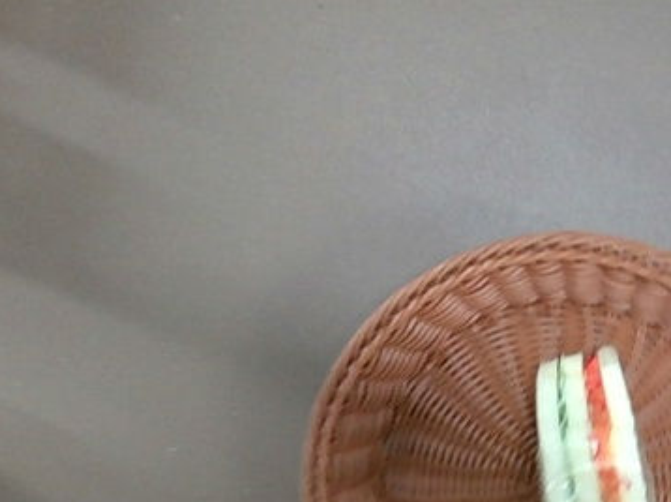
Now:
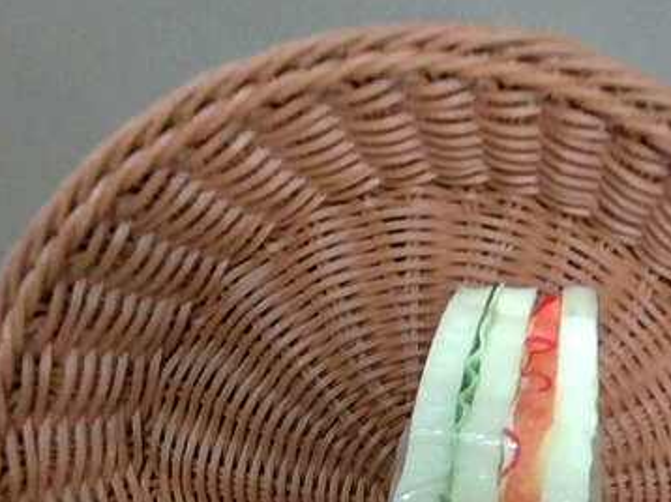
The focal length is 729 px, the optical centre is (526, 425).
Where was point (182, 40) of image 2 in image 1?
[346, 265]
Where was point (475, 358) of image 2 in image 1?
[561, 402]
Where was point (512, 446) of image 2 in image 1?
[595, 444]
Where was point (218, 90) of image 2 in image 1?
[398, 305]
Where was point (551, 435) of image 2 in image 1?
[613, 433]
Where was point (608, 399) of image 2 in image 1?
[636, 401]
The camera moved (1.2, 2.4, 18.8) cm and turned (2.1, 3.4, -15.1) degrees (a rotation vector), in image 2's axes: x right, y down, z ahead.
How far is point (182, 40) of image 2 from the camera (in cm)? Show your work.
Match in image 1: (346, 265)
Lens distortion: small
Without the rotation = (346, 265) rotated by (-2.1, -3.4, 15.1) degrees = (347, 243)
Disparity in y = 243 - 40 = 203 px
Pixels from centre = 243 - 425 = -182 px
Depth = (focal length × move down - pixels from centre × move ahead) / disparity = (729 × 2.4 - (-182) × 18.8) / 203 = (1749.6 - (-3421.6)) / 203 = 5171.2 / 203 = 25.5 cm
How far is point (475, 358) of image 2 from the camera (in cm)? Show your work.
Match in image 1: (561, 402)
Lens distortion: small
Without the rotation = (561, 402) rotated by (-2.1, -3.4, 15.1) degrees = (519, 433)
Disparity in y = 433 - 358 = 75 px
Pixels from centre = 433 - 425 = 8 px
Depth = (focal length × move down - pixels from centre × move ahead) / disparity = (729 × 2.4 - 8 × 18.8) / 75 = (1749.6 - 150.4) / 75 = 1599.2 / 75 = 21.3 cm
